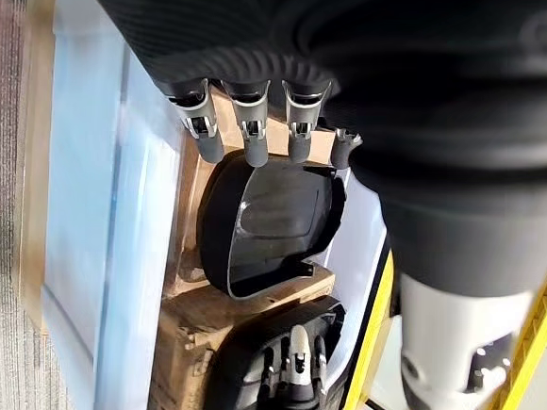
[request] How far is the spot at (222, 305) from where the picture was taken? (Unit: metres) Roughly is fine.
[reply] 0.32
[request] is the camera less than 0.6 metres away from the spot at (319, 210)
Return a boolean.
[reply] true
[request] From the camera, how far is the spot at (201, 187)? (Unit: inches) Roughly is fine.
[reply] 11
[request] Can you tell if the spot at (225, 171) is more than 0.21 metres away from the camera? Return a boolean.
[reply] true
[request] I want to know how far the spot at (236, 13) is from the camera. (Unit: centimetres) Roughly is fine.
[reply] 6
